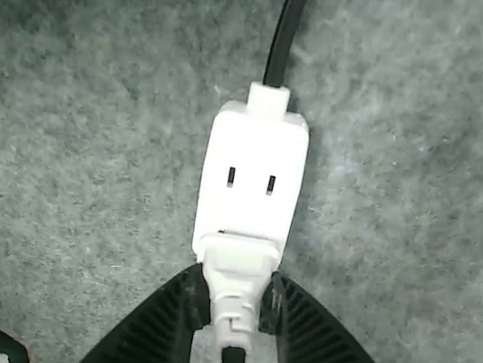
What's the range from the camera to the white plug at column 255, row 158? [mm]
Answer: From the lens, the white plug at column 255, row 158 is about 122 mm away.
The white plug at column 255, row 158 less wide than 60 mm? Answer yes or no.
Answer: Yes.
